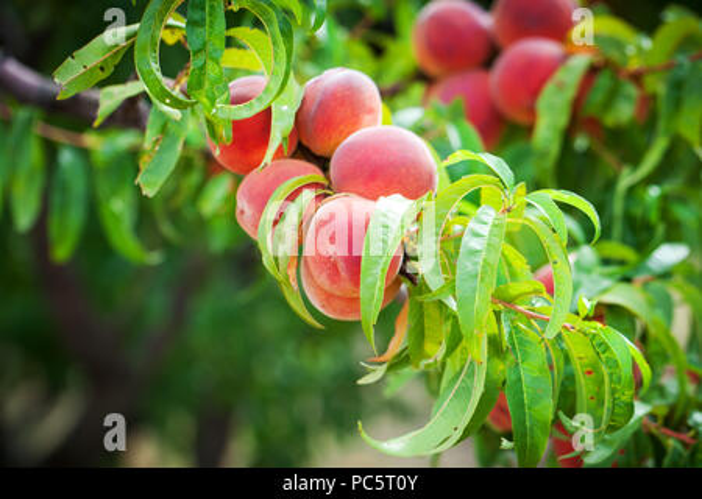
Q: Planning a pinch grasp on the green leaf at x=478, y=273: how wide is it? Report lengths in millimeters.
A: about 25mm
Q: For a two-finger grasp, how wide is the fruit cluster at x=348, y=172? Report lengths in millimeters.
A: about 134mm
Q: Okay, and how long is the red peach at x=382, y=164? Report lengths in millimeters.
A: about 71mm
Q: Estimate the twig at x=529, y=312's real width, not how big it looks in the image. Report lengths in millimeters.
A: about 3mm
Q: Work out how far the green leaf at x=478, y=273 is from the camera's viewpoint. Report lengths in millimeters.
A: about 582mm
Q: Give me the depth of the twig at x=529, y=312. Report lengths in millimeters.
A: about 639mm
Q: depth from camera for the red peach at x=382, y=164
Report lengths in millimeters.
A: about 650mm
